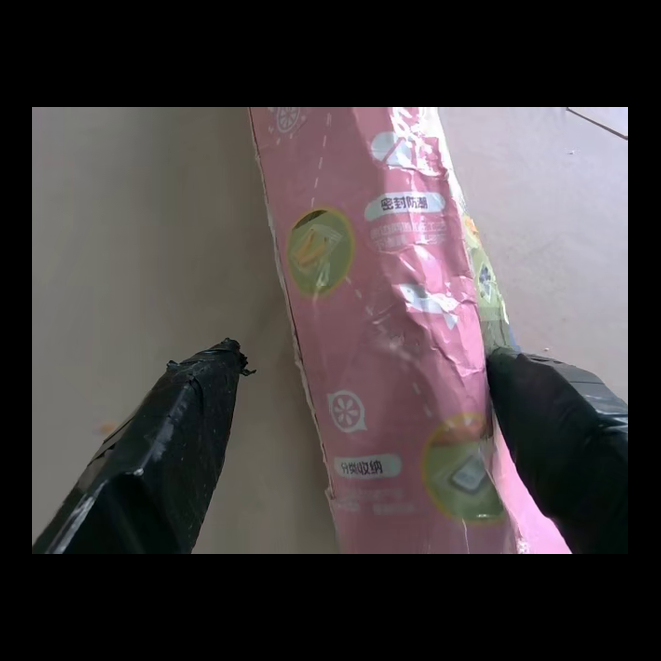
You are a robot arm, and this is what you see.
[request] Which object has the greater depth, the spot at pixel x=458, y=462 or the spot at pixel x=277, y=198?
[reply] The spot at pixel x=277, y=198
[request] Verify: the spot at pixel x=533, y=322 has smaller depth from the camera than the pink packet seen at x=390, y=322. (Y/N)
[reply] N
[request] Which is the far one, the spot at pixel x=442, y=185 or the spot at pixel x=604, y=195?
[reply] The spot at pixel x=604, y=195
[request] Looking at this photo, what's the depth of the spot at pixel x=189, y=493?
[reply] About 6.7 centimetres
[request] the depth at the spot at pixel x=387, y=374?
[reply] About 8.3 centimetres
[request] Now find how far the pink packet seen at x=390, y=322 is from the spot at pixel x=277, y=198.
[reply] About 5.7 centimetres
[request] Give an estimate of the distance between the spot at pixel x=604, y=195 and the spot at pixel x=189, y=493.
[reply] About 21.3 centimetres
